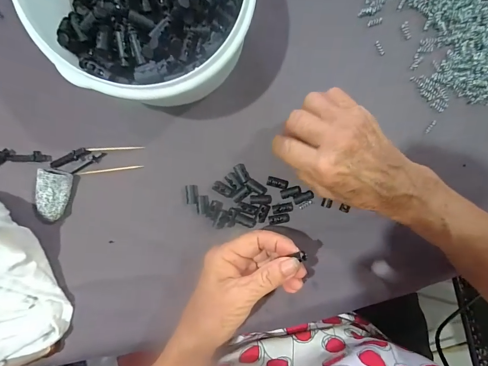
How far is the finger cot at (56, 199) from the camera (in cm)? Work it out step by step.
Endpoints: (51, 169), (51, 223)
Actual size ≈ 5.0 cm
Size in the image = 223 - 169 = 54 px
Focal length ≈ 300 px
Distance from the camera = focal length × actual size / size in the image = 300 × 5.0 / 54 = 27.8 cm
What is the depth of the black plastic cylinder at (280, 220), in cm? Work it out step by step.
Endpoints: (268, 222), (289, 216)
Actual size ≈ 2.2 cm
Size in the image = √((289 - 268)² + (222 - 216)²) = 22 px
Distance from the camera = focal length × actual size / size in the image = 300 × 2.2 / 22 = 30.0 cm
